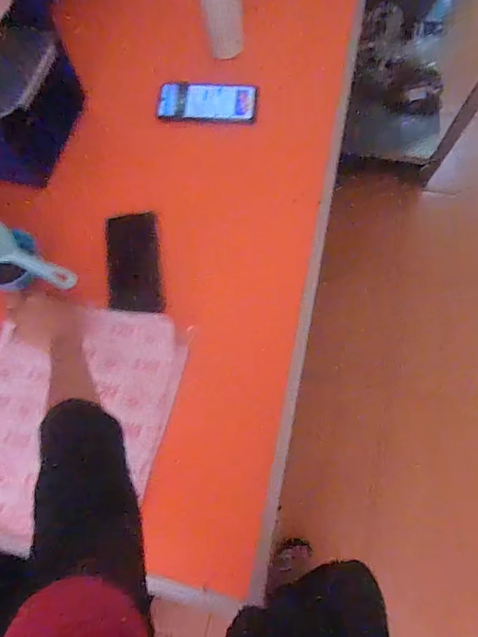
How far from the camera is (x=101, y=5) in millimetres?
712

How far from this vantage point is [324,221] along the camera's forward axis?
2.020ft

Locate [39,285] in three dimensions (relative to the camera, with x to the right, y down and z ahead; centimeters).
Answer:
(-27.1, -4.5, 55.2)

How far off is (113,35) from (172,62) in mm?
112

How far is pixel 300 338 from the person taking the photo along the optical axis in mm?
557

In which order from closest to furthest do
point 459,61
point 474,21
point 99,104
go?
point 99,104 → point 474,21 → point 459,61

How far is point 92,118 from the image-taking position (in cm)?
68.7

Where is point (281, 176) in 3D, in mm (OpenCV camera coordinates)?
(67, -224, 644)

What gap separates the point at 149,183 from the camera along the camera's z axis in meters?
0.643

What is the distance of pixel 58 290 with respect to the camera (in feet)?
1.819

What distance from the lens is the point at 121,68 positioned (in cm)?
73.5

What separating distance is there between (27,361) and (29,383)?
0.029 m

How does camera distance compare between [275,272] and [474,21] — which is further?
[474,21]

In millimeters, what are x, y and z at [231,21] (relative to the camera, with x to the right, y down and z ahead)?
(-12, -524, 718)

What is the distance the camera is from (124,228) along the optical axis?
60.6 cm

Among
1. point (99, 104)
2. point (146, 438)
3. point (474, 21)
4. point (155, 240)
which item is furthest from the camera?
point (474, 21)

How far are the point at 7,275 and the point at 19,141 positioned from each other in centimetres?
19.4

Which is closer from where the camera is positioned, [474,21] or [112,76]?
[112,76]

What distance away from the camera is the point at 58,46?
0.607m

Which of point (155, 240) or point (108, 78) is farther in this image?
point (108, 78)

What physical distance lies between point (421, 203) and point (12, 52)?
4.489 ft

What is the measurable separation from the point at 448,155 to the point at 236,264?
1084 millimetres

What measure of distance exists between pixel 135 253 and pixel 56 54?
12.54 inches
